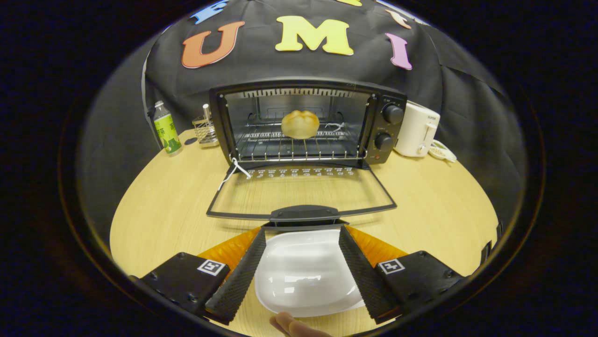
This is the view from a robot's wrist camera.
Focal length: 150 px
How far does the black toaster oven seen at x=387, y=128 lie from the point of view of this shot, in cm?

Around 23.2 cm.

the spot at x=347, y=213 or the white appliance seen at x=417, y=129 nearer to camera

The closer one is the spot at x=347, y=213.

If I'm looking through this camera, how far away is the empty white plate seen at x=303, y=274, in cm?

14.2 cm, roughly.

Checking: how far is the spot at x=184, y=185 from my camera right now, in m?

0.254 m from the camera.

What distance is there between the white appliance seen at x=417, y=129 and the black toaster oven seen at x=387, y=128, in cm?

It comes to 14.5 cm.

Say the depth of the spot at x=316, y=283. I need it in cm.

Around 13.1 cm.

